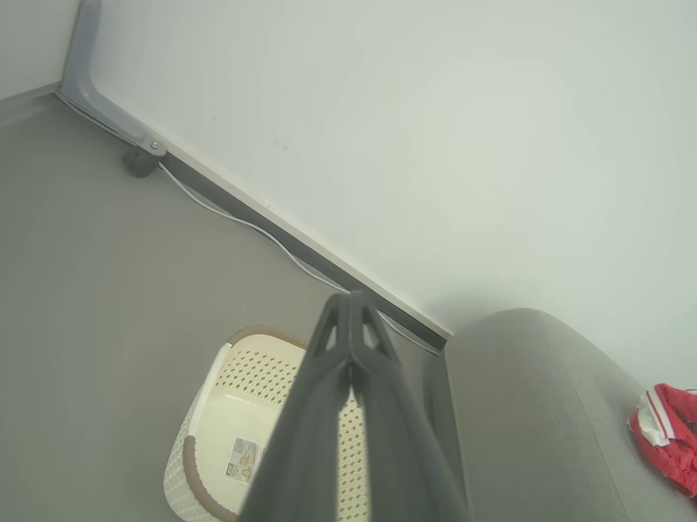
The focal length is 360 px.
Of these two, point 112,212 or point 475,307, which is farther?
point 475,307

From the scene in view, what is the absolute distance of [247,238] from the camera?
819 millimetres

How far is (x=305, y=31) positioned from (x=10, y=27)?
425 millimetres

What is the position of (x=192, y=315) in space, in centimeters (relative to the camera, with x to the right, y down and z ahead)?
(-26.4, 9.3, 60.6)

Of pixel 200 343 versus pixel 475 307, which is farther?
pixel 475 307

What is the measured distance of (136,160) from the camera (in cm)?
70.5

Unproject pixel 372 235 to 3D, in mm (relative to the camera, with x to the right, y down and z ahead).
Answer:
(57, -60, 837)

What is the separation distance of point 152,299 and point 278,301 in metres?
0.25

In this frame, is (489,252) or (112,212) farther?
(489,252)

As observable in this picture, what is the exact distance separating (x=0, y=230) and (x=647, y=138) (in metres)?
1.07

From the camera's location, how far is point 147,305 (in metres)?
0.57

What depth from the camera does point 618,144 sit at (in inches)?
25.23

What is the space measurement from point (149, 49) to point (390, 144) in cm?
47.4

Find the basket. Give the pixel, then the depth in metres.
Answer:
[218,420], 0.513 metres

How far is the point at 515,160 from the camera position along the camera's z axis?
688 mm

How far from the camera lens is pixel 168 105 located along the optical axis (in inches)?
28.18

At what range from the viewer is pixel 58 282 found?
50.6 cm

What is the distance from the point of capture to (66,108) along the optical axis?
2.357 feet
